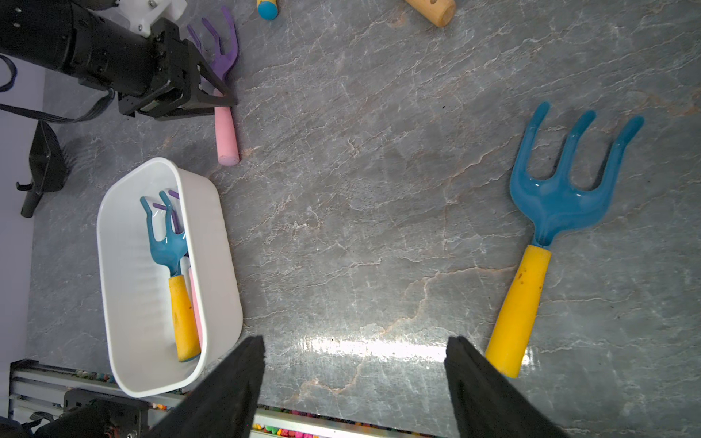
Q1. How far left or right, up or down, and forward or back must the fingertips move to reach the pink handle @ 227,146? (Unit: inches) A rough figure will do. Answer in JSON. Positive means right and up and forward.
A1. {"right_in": -7, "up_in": 1, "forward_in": 10}

